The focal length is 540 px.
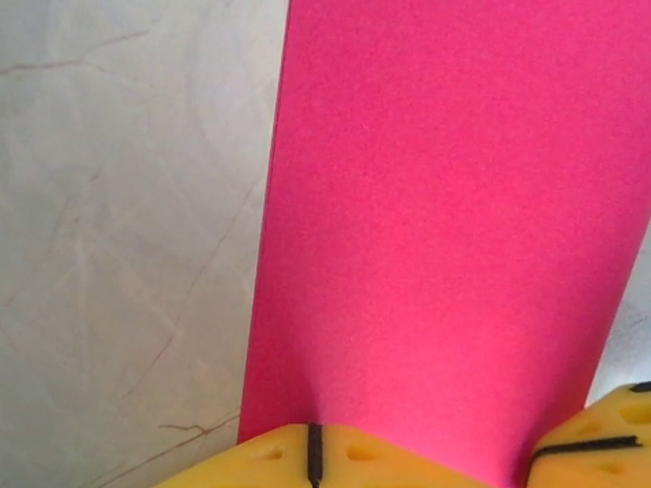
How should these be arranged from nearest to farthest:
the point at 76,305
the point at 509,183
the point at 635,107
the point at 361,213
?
the point at 76,305 → the point at 361,213 → the point at 509,183 → the point at 635,107

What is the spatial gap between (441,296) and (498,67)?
0.04 meters

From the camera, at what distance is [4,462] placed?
0.06m

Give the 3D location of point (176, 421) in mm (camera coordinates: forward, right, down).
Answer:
(75, -21, 25)

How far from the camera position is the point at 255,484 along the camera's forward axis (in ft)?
0.23

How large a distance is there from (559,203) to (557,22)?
0.04m

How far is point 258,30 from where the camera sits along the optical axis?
0.211ft

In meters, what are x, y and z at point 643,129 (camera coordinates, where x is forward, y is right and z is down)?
(0.130, 0.076, -0.027)

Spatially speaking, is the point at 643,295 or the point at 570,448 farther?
the point at 643,295

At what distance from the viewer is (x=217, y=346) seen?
0.07 meters

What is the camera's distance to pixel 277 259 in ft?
0.25

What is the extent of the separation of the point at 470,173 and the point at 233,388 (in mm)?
54

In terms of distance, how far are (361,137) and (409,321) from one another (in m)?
0.04

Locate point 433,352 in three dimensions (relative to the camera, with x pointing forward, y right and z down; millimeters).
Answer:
(105, 21, 21)

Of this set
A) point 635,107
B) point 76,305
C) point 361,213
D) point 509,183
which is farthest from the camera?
point 635,107

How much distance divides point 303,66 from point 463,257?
50mm

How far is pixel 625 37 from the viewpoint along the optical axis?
111 mm

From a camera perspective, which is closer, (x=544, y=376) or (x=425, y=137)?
(x=425, y=137)

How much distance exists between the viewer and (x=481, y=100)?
0.09 m

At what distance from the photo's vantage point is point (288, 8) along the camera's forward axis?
0.216 ft

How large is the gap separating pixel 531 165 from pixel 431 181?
2.8 centimetres

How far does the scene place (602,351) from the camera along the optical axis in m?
0.16

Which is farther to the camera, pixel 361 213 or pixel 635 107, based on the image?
pixel 635 107
